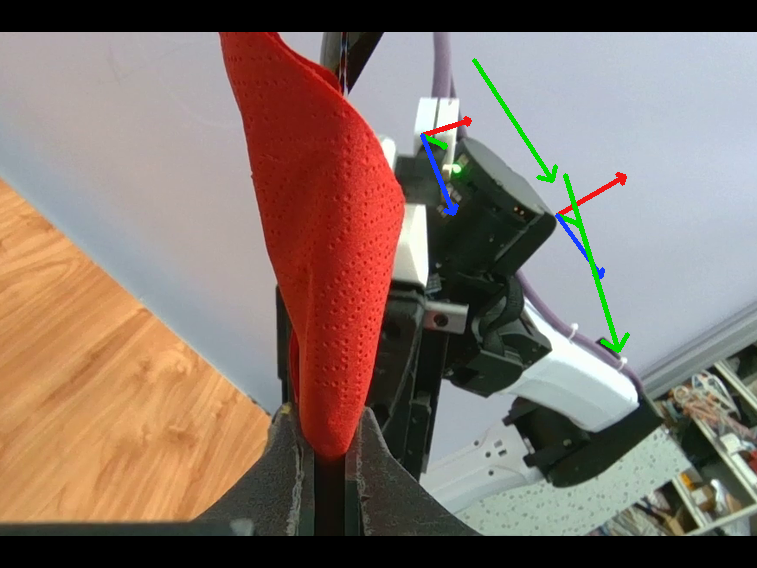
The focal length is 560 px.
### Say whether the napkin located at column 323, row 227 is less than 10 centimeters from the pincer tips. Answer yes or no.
Yes

